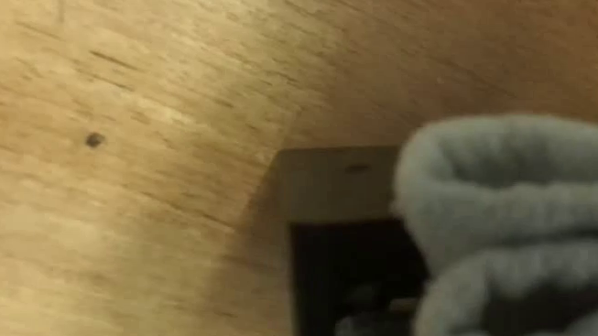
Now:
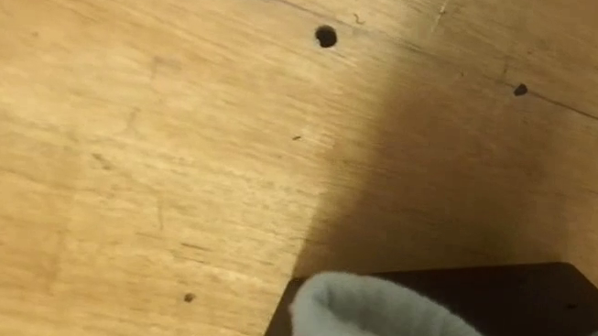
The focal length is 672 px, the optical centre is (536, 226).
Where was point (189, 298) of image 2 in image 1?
[93, 140]
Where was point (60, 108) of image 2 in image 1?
out of view
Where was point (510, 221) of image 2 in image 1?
[567, 97]
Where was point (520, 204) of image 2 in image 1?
[582, 76]
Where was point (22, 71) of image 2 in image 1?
out of view
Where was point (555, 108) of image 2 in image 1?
out of view
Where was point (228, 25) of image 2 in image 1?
out of view
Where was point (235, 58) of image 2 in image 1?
out of view
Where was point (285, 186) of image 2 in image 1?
out of view
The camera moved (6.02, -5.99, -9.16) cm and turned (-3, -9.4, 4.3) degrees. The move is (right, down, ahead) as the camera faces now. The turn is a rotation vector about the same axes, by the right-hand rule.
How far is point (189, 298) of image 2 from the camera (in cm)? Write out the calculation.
In image 1: (93, 140)
Lens distortion: small
With the camera's turn undone = (93, 140) rotated by (3, 9.4, -4.3) degrees = (229, 140)
Disparity in y = 140 - 298 = -158 px
Pixels from centre = 140 - 226 = -86 px
Depth = (focal length * move down - pixels from centre * move ahead) / disparity = (672 * (-5.99) - (-86) * (-9.16)) / (-158) = (-4025.28 - 787.76) / (-158) = -4813.04 / (-158) = 30.5 cm
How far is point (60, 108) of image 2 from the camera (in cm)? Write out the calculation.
In image 1: out of view, so can't triangulate
Estimated depth ~ 27.9 cm
